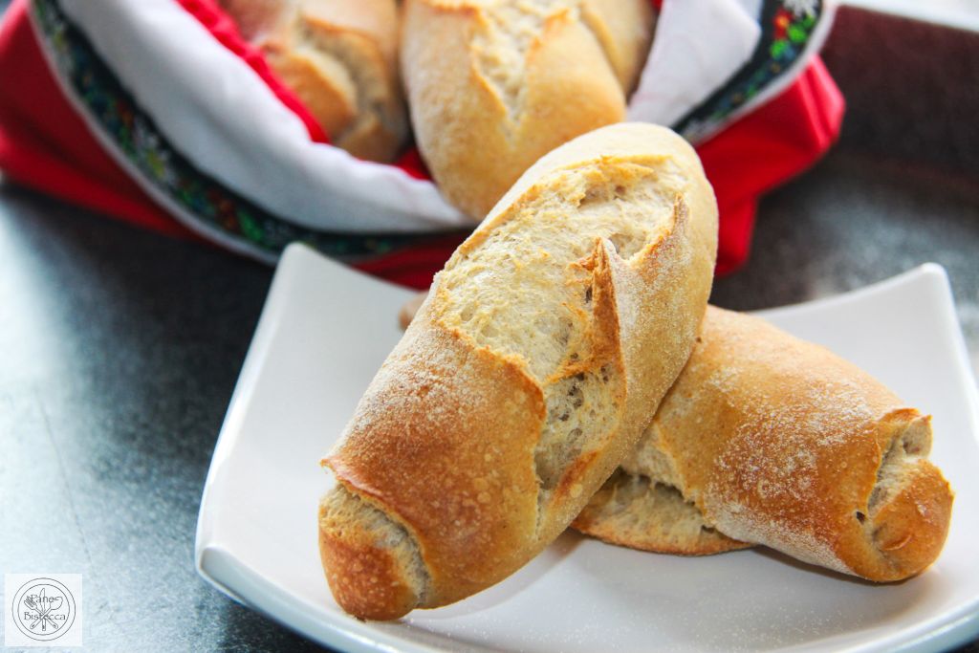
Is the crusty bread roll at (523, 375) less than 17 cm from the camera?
no
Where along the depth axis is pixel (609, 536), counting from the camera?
39.1 cm
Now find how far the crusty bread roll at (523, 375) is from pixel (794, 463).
7.4 cm
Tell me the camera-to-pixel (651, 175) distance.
39.8 cm
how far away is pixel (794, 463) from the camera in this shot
37.2 cm
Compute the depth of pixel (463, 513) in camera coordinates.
34.7 cm
